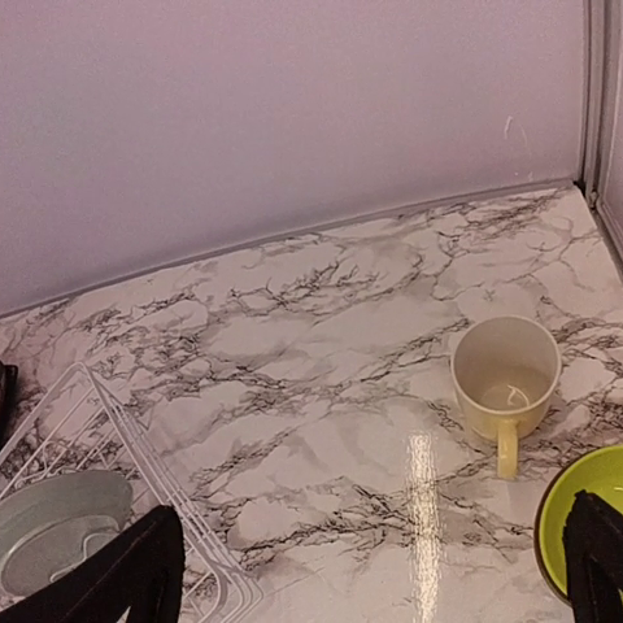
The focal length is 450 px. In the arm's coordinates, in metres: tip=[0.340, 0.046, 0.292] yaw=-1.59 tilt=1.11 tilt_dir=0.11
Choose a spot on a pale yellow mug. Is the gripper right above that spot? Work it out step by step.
Pale yellow mug: at (505, 366)
Spot straight below the gripper: (453, 575)
Gap right in the picture: about 0.061 m
Gap up in the picture: about 0.161 m
Picture right, in the arm's axes = (cos(yaw), sin(yaw)) = (cos(-1.59), sin(-1.59)) = (-0.019, -1.000)
Picture up, in the arm's axes = (-sin(yaw), cos(yaw)) = (1.000, -0.019)
Move = gap right * picture right + gap up * picture up = 0.061 * (-0.019, -1.000) + 0.161 * (1.000, -0.019) = (0.160, -0.064) m
New position = tip + move = (0.340, 0.046) + (0.160, -0.064) = (0.500, -0.018) m
Distance to move = sqrt(0.160^2 + (-0.064)^2) = 0.172 m
Lined up (within 0.02 m)? 0.172 >= 0.02, so no
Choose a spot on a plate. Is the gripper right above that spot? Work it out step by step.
Plate: at (56, 500)
Spot straight below the gripper: (453, 575)
Gap right in the picture: about -0.277 m
Gap up in the picture: about 0.027 m
Picture right, in the arm's axes = (cos(yaw), sin(yaw)) = (cos(-1.59), sin(-1.59)) = (-0.019, -1.000)
Picture up, in the arm's axes = (-sin(yaw), cos(yaw)) = (1.000, -0.019)
Move = gap right * picture right + gap up * picture up = -0.277 * (-0.019, -1.000) + 0.027 * (1.000, -0.019) = (0.032, 0.276) m
New position = tip + move = (0.340, 0.046) + (0.032, 0.276) = (0.372, 0.322) m
Distance to move = sqrt(0.032^2 + 0.276^2) = 0.278 m
Lined up (within 0.02 m)? 0.278 >= 0.02, so no
